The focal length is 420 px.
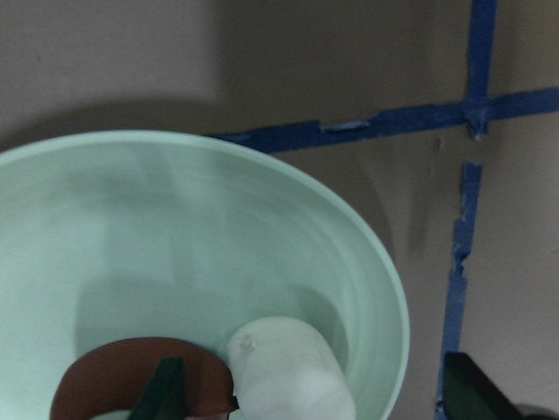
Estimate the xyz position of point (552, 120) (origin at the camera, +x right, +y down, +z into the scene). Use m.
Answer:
(0.111, -0.036, 0.173)

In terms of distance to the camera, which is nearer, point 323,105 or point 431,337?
point 323,105

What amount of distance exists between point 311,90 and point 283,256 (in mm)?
62

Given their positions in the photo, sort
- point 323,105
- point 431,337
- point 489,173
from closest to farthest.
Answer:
1. point 323,105
2. point 489,173
3. point 431,337

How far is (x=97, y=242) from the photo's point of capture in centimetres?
15.0

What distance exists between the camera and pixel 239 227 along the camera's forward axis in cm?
15.6

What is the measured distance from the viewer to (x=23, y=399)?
0.17 m

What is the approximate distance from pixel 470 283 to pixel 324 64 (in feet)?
0.41

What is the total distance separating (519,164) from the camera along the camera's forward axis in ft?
0.58

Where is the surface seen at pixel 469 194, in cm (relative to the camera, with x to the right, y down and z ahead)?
(8.0, -0.6, 17.9)

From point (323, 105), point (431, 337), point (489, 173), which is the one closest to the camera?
point (323, 105)

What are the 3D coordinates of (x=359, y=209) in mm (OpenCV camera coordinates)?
(32, 0, 172)

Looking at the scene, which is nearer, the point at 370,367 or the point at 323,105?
the point at 323,105

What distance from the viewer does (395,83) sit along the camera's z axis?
0.15m

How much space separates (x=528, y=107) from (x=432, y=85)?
44 millimetres

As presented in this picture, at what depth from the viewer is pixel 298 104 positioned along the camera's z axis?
5.89 inches

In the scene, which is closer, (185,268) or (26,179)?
(26,179)

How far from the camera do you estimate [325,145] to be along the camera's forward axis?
0.518 feet

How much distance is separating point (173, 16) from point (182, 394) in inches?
4.80

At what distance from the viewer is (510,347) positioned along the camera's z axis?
8.78 inches

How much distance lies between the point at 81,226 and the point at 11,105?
0.04 metres

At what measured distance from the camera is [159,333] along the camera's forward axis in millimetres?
170

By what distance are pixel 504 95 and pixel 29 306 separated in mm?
195
